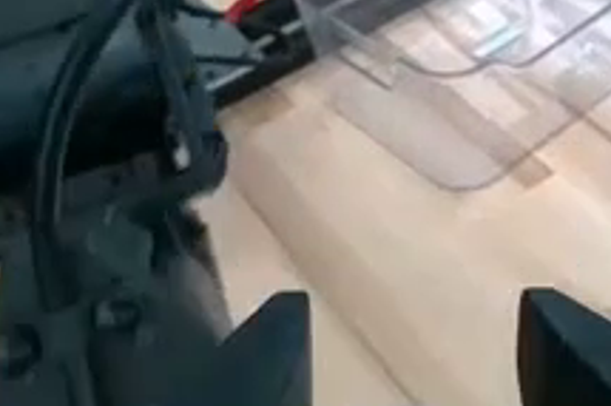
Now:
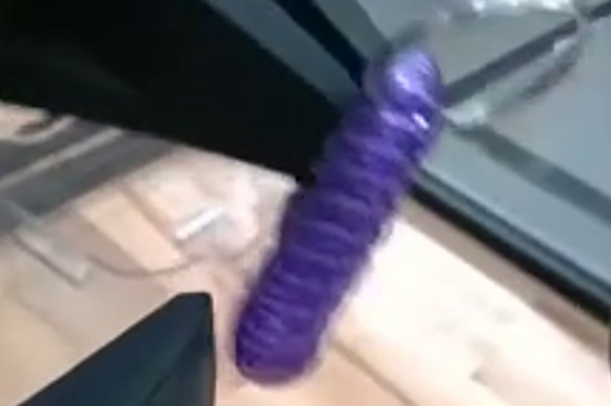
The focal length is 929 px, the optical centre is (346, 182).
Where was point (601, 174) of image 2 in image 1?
out of view
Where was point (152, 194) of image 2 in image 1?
[452, 18]
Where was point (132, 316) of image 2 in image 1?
[436, 124]
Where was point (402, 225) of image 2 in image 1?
out of view
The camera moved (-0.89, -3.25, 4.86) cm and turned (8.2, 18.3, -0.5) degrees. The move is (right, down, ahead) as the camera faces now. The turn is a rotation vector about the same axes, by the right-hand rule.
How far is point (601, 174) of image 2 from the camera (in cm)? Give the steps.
In image 1: out of view, so can't triangulate
Depth by eye ≈ 217.6 cm
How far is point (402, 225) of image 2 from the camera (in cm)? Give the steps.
In image 1: out of view, so can't triangulate
Depth by eye ≈ 65.5 cm
